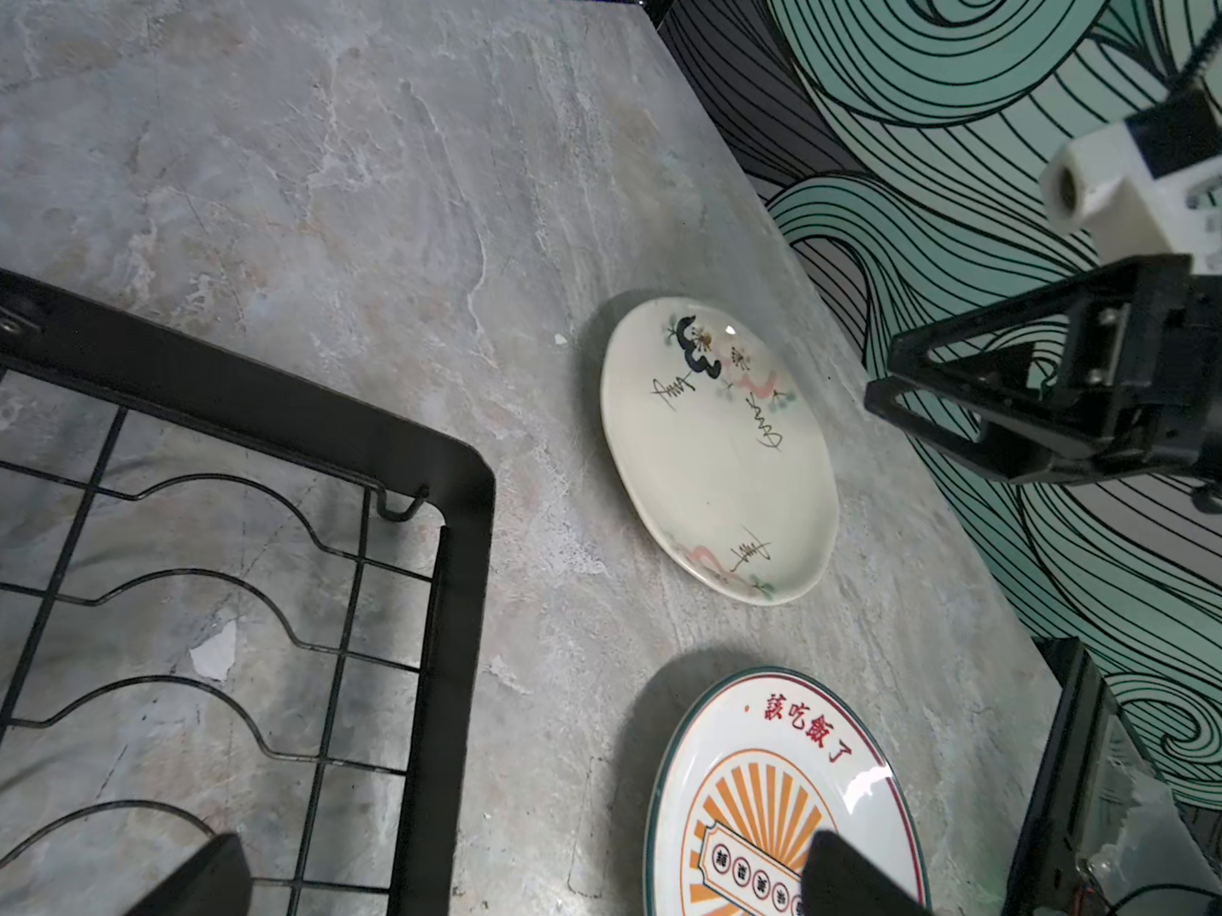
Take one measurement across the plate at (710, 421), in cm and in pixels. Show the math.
Physical size: about 19.7 cm
Edge pixels: (657, 299), (782, 601)
Apparent size = sqrt((782 - 657)^2 + (601 - 299)^2) = 327 px
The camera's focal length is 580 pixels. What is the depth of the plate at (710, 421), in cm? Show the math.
Distance = focal length * physical size / apparent size = 580 * 19.7 / 327 = 34.9 cm
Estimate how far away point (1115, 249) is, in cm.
25.4
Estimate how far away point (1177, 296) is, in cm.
20.0
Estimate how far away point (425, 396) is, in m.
0.294
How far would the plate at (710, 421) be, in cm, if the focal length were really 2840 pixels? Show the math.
Distance = focal length * physical size / apparent size = 2840 * 19.7 / 327 = 171.1 cm
